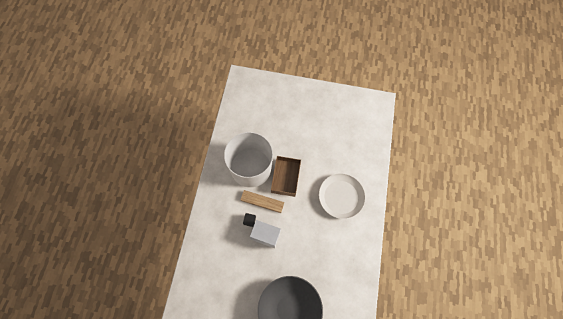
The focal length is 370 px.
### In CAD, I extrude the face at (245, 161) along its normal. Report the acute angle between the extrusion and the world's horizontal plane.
90 degrees.

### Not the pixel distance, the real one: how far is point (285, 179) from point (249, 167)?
117 millimeters.

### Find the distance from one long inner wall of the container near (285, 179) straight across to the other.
72 millimeters.

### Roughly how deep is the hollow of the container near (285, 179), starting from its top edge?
32 millimeters.

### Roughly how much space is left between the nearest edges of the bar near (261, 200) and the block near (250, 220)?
32 millimeters.

